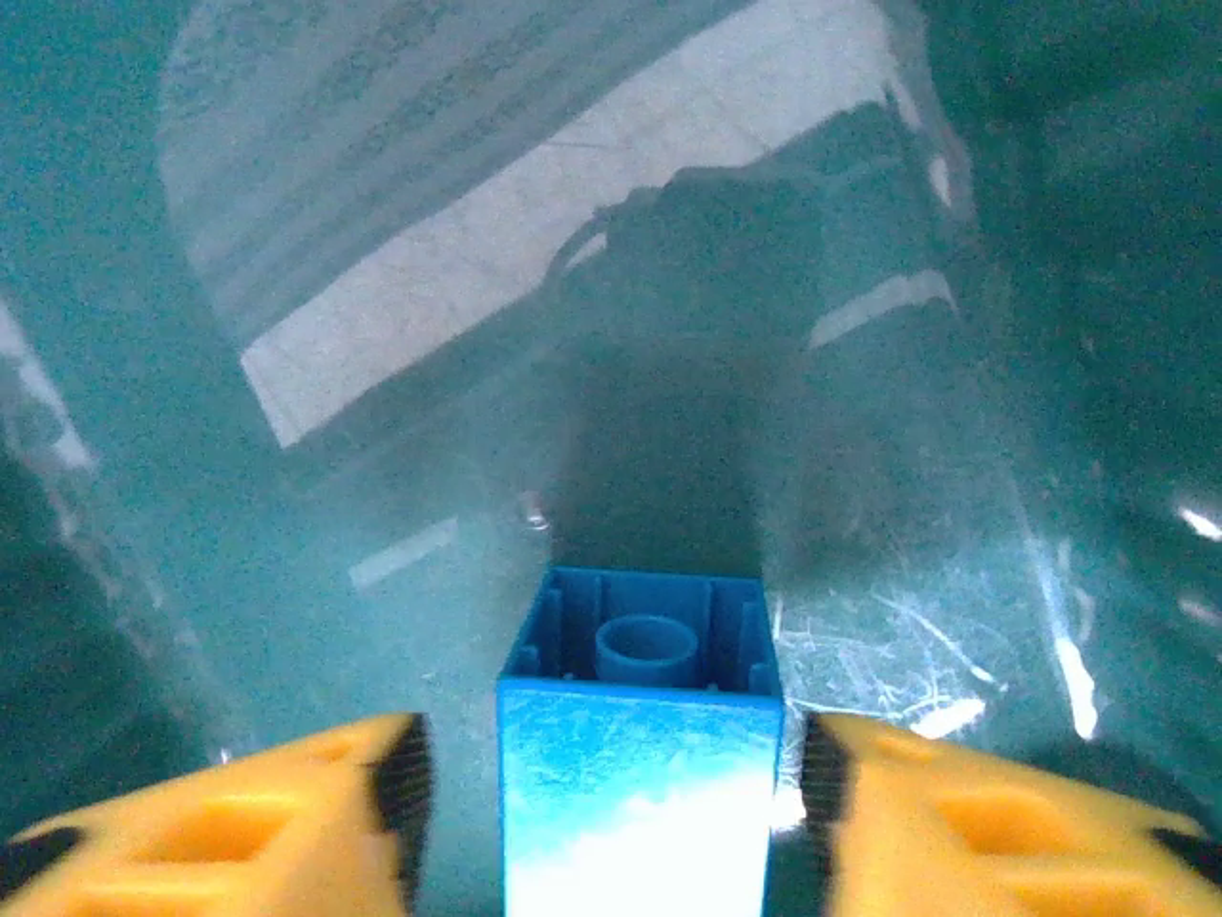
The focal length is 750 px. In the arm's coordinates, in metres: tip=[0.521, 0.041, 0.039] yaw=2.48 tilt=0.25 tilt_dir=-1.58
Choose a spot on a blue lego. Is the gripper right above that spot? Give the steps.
Blue lego: at (638, 688)
Where the gripper would land: (616, 750)
Offset right in the image ≈ 0.004 m
Offset up in the image ≈ 0.014 m
Image right, in the arm's axes = (cos(yaw), sin(yaw)) = (cos(2.48), sin(2.48)) = (-0.789, 0.614)
Image up, in the arm's axes = (-sin(yaw), cos(yaw)) = (-0.614, -0.789)
Move = offset right × image right + offset up × image up = 0.004 × (-0.789, 0.614) + 0.014 × (-0.614, -0.789) = (-0.012, -0.009) m
New position = tip + move = (0.521, 0.041) + (-0.012, -0.009) = (0.509, 0.032) m
Distance to move = √((-0.012)² + (-0.009)²) = 0.015 m
Lined up (within 0.02 m)? 0.015 < 0.02, so yes
